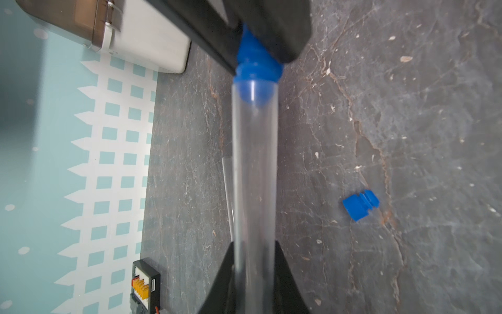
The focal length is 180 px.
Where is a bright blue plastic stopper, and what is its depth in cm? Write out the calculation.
Position in the image: (361, 203)
Endpoints: (348, 212), (375, 196)
Size in pixels = sqrt((375 - 348)**2 + (212 - 196)**2) = 31 px
Real size ~ 2.1 cm
Depth = focal length * real size / size in pixels = 180 * 2.1 / 31 = 12.2 cm
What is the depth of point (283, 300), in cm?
6.2
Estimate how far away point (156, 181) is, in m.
0.437
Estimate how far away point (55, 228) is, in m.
0.400
